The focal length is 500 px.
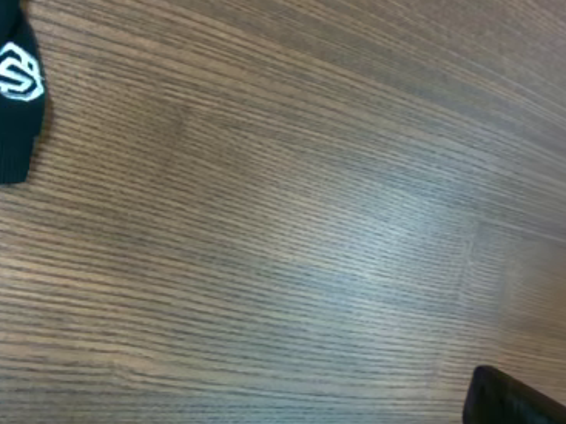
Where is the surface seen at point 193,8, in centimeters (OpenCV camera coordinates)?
(-3.1, -7.0, 17.0)

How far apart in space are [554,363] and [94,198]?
0.942ft

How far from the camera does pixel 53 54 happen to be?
0.15 metres

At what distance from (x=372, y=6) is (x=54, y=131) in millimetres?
137

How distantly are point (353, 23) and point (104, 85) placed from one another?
10.6 cm

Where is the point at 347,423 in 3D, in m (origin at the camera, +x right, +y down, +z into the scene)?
(0.029, 0.096, 0.232)

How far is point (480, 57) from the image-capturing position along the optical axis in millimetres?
248

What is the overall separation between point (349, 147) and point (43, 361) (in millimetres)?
142

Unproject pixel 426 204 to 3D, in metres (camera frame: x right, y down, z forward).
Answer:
(0.066, -0.004, 0.241)

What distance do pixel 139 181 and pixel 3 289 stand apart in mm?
55

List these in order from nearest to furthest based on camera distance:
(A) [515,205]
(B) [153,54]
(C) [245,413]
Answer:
(B) [153,54] < (C) [245,413] < (A) [515,205]

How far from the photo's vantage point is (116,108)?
16.0cm

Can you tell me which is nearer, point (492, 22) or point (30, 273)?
point (30, 273)

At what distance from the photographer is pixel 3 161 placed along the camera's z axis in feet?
0.44

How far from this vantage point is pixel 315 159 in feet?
0.67

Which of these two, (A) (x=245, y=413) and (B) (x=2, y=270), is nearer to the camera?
(B) (x=2, y=270)

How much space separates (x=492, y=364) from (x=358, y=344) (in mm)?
98

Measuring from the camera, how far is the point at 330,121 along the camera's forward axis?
20.6 centimetres

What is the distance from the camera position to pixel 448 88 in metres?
0.24

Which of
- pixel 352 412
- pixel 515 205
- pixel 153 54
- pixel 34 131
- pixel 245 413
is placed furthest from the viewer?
pixel 515 205

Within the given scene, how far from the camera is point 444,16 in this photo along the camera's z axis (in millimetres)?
233

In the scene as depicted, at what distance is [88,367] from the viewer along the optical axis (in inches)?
6.49

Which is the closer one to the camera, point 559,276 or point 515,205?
point 515,205
